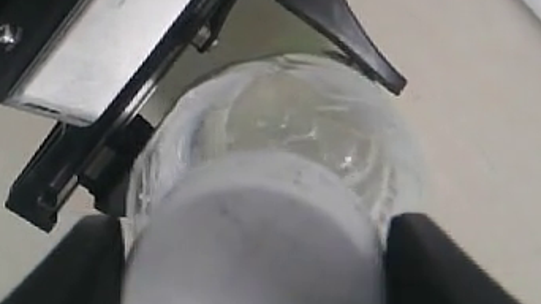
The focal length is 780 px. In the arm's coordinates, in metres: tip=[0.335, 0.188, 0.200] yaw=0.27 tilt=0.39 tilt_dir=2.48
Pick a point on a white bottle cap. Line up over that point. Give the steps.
White bottle cap: pixel (255, 284)
Going straight down, the gripper lands at: (258, 276)
Gap right in the image ≈ 0.002 m
Gap up in the image ≈ 0.003 m
Image right, in the arm's axes = (cos(yaw), sin(yaw)) = (cos(0.27), sin(0.27)) = (0.964, 0.267)
Image up, in the arm's axes = (-sin(yaw), cos(yaw)) = (-0.267, 0.964)
Move = gap right * image right + gap up * image up = 0.002 * (0.964, 0.267) + 0.003 * (-0.267, 0.964) = (0.001, 0.003) m
Goal = tip + move = (0.335, 0.188) + (0.001, 0.003) = (0.336, 0.191) m
Distance to move = sqrt(0.001^2 + 0.003^2) = 0.003 m
Already lined up (within 0.02 m)? 0.003 < 0.02, so yes
